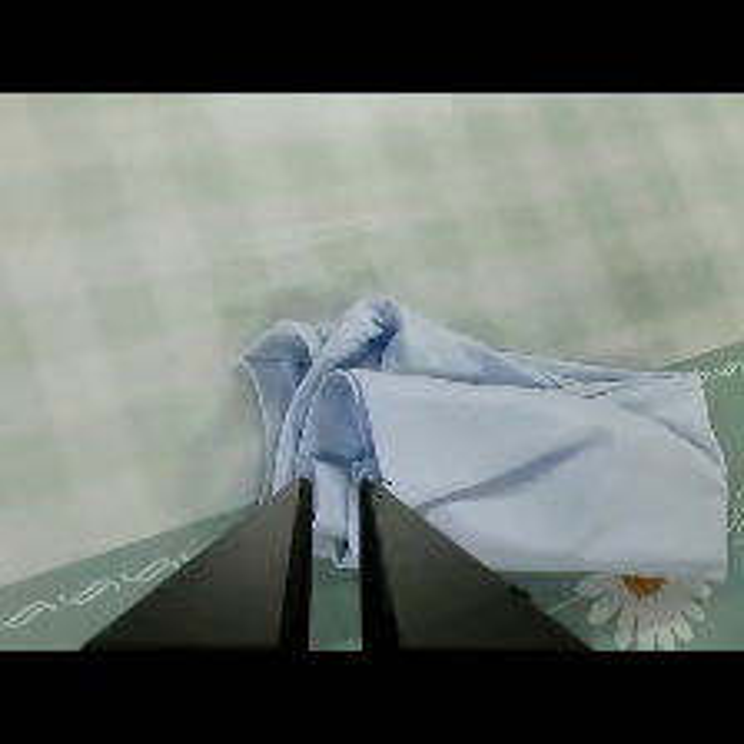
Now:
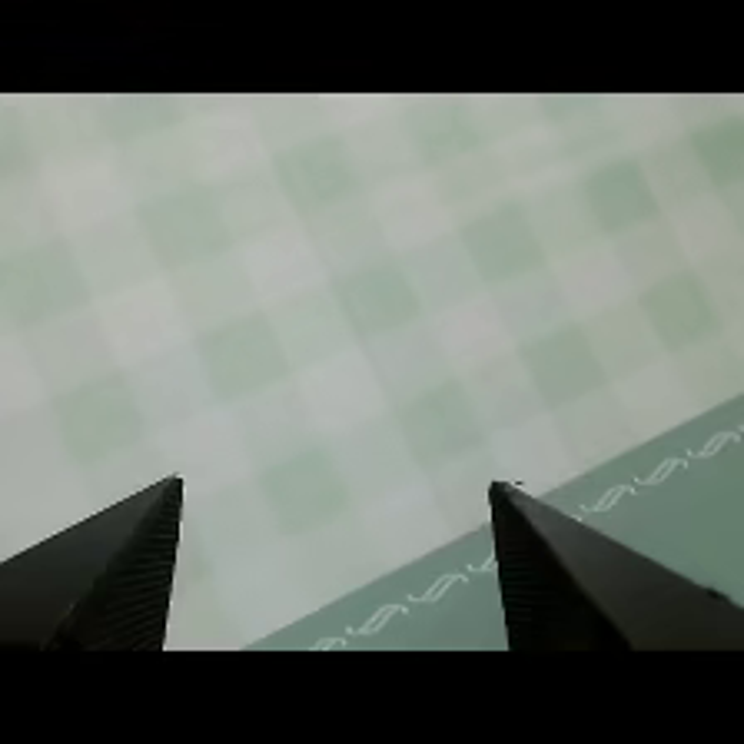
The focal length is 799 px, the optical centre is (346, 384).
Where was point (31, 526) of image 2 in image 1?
out of view
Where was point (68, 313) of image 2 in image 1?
out of view
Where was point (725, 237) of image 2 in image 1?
[522, 298]
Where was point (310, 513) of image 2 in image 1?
[163, 450]
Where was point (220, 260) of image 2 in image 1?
[121, 232]
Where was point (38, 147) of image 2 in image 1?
out of view
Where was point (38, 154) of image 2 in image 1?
out of view
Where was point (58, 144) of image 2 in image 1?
out of view
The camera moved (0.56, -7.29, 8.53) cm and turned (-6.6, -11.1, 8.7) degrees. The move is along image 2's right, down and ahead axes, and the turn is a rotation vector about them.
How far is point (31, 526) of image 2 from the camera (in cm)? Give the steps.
Match in image 1: out of view, so can't triangulate
Depth by eye ≈ 38.7 cm
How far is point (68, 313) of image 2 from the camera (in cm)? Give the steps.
Match in image 1: out of view, so can't triangulate
Depth by eye ≈ 40.7 cm
